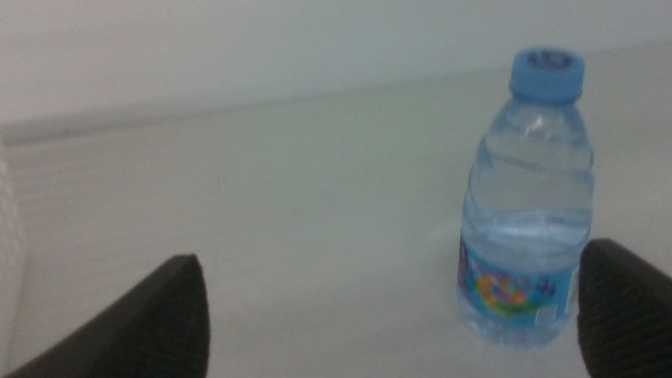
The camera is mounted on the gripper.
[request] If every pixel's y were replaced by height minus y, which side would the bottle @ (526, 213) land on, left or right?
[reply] right
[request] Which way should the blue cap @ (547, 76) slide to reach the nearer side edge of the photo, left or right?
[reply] right
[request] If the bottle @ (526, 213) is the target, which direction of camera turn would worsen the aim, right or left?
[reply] left
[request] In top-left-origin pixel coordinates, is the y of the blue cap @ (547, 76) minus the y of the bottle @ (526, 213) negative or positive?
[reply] negative
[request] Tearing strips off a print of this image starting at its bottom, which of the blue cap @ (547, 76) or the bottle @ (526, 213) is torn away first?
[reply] the bottle
